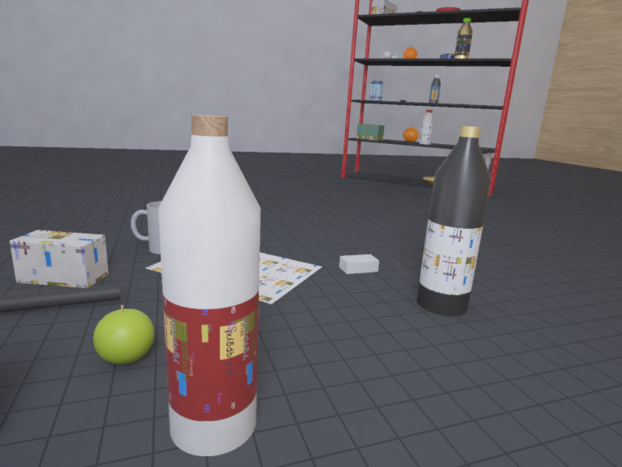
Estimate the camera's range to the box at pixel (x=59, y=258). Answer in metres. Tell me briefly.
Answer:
About 0.701 meters.
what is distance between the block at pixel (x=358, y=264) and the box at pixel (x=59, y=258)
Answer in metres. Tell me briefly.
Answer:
Approximately 0.554 meters.
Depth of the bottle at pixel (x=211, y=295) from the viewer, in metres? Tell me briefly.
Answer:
I'd say 0.340 meters.
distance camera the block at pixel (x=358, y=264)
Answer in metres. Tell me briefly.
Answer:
Looks like 0.848 meters.
